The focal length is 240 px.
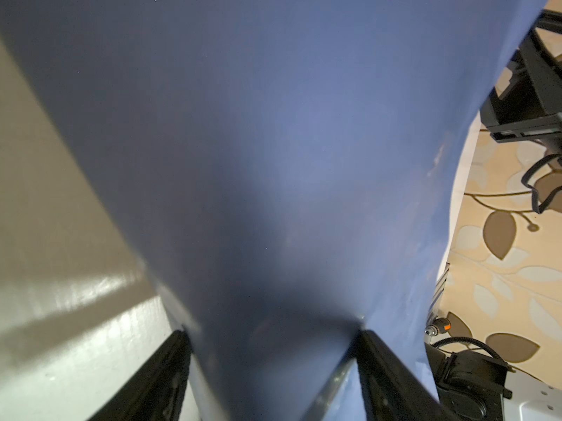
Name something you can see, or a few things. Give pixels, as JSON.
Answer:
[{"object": "paper", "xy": [266, 182]}]

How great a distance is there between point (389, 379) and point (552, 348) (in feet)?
2.587

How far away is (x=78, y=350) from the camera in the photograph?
90 mm

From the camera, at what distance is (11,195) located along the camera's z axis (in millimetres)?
68

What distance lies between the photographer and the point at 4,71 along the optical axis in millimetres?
62

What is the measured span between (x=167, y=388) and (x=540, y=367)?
0.859 metres

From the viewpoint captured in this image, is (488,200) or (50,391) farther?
(488,200)

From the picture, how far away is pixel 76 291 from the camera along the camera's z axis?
0.085m

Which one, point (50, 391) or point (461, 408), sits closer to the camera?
point (50, 391)

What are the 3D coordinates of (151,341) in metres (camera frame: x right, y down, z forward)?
(-0.061, 0.058, 0.109)

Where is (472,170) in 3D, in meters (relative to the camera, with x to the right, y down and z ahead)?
(0.464, -0.090, 0.579)

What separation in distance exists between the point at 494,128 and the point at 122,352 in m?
0.351

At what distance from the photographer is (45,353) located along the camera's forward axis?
0.083 meters

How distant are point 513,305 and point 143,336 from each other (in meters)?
0.797

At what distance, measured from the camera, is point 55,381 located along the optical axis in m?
0.087

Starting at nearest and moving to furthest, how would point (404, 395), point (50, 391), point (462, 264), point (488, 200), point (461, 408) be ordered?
point (404, 395) < point (50, 391) < point (461, 408) < point (488, 200) < point (462, 264)

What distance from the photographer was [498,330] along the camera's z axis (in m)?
0.610

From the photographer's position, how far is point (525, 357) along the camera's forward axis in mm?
582
